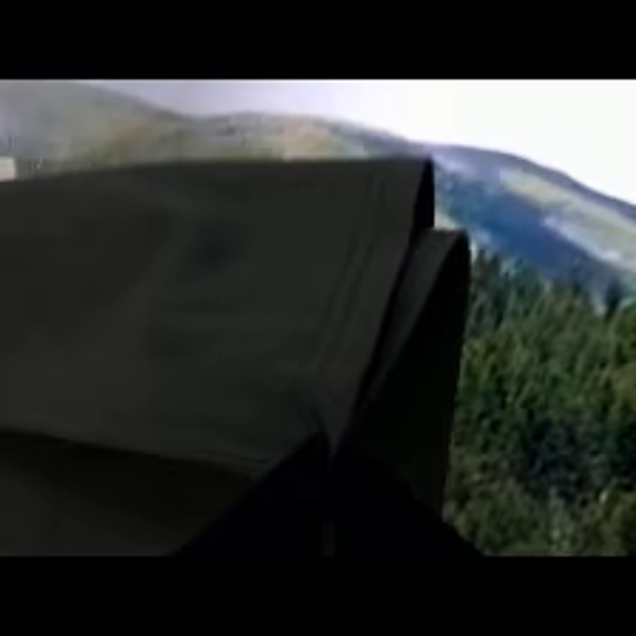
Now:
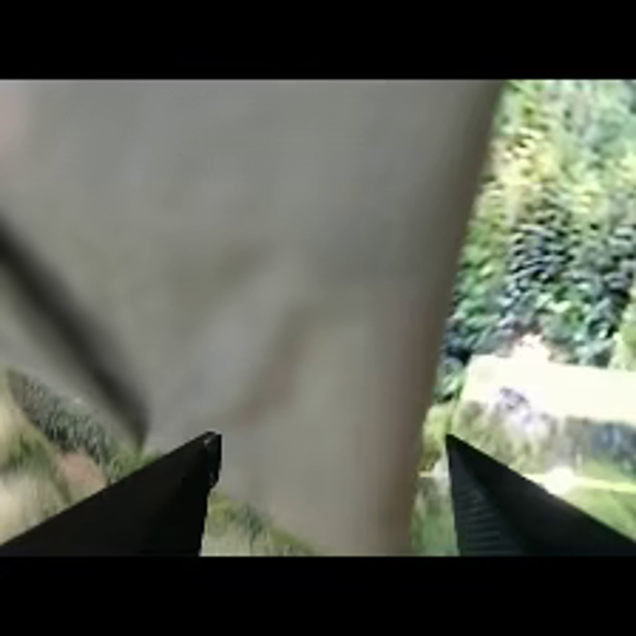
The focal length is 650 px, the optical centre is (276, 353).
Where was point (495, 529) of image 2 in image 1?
on the gripper
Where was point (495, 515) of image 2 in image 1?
on the gripper
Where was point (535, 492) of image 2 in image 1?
on the gripper
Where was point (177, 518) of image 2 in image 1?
on the gripper
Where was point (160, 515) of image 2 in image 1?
on the gripper
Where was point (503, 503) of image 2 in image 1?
on the gripper
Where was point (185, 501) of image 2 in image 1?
on the gripper
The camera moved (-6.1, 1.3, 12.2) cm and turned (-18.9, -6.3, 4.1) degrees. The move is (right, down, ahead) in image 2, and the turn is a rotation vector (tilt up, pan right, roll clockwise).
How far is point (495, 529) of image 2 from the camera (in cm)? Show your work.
Same point in image 1: it moves with the camera, so can't triangulate
Depth ≈ 12.9 cm
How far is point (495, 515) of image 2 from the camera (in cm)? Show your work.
Same point in image 1: it moves with the camera, so can't triangulate
Depth ≈ 12.9 cm
